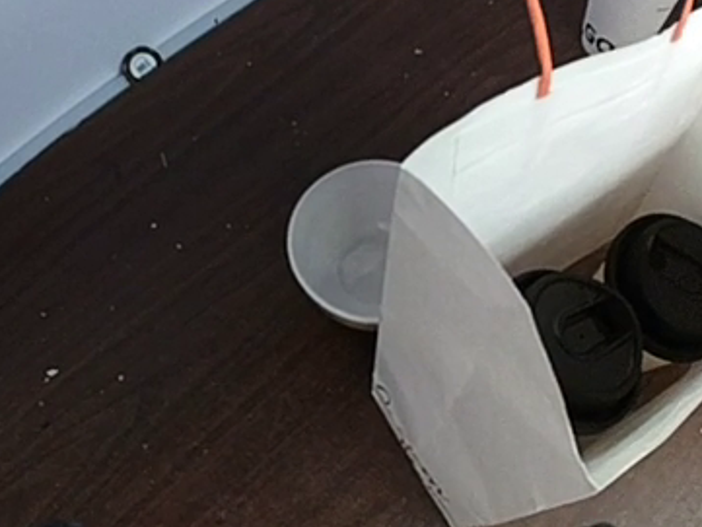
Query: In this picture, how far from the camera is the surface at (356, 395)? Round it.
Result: The surface at (356, 395) sits about 44 cm away.
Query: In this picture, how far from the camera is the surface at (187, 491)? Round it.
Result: The surface at (187, 491) sits about 41 cm away.
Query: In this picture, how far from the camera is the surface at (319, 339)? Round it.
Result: The surface at (319, 339) sits about 45 cm away.
